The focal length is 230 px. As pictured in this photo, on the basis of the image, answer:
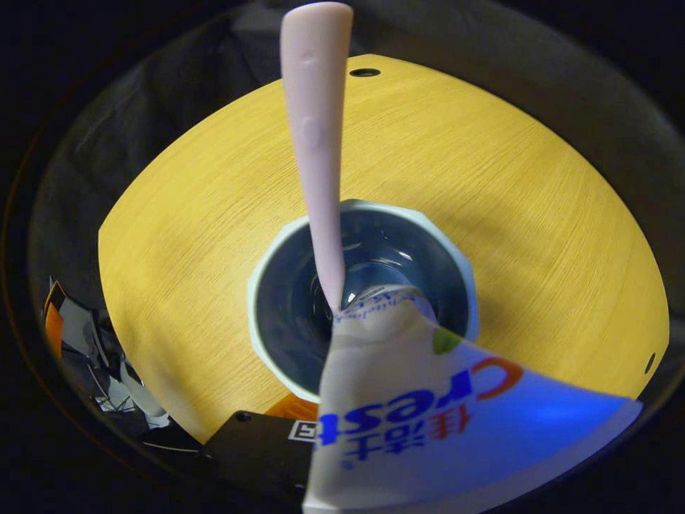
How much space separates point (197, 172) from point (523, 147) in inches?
17.96

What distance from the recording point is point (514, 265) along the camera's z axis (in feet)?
0.57

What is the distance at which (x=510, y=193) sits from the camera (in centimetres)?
19.3

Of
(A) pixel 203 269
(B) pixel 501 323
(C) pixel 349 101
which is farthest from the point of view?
(C) pixel 349 101

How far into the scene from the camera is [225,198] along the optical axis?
0.23 meters

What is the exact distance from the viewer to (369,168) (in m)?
0.22

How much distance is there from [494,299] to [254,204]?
258 millimetres

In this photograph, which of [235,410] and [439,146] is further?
[439,146]

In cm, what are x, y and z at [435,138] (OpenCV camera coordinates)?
(10.5, -16.2, 22.3)

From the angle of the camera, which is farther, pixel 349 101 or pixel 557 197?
pixel 349 101

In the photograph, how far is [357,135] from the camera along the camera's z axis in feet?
0.77

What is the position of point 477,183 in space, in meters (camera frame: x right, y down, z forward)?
(0.140, -0.091, 0.202)

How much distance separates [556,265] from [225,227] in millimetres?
359

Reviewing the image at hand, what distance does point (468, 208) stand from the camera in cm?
19.6

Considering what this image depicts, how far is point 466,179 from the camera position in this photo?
0.672 feet

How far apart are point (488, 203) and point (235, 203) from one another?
0.27 m

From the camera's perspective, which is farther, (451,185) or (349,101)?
(349,101)

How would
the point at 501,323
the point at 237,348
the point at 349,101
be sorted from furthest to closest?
the point at 349,101 > the point at 237,348 > the point at 501,323

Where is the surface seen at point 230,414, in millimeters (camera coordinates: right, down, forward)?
(-131, 186, 167)

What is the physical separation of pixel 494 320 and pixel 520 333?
3.6 cm

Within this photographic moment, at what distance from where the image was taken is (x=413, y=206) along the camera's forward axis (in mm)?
204

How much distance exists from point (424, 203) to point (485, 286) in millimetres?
106

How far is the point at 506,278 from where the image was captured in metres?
0.17
